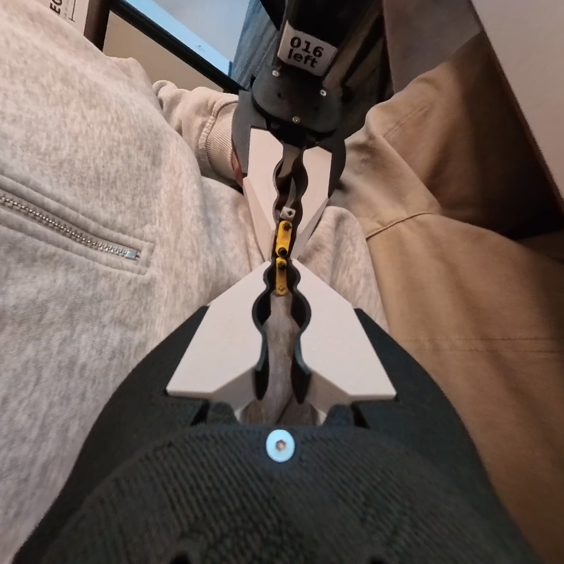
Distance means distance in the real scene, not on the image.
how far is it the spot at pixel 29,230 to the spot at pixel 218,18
5023 millimeters
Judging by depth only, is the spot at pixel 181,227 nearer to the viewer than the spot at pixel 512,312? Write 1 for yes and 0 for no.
0
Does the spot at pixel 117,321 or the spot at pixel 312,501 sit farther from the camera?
the spot at pixel 117,321
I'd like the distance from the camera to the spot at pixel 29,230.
116 millimeters
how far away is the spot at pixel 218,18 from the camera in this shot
3379 millimeters
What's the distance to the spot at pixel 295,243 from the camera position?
166 millimeters
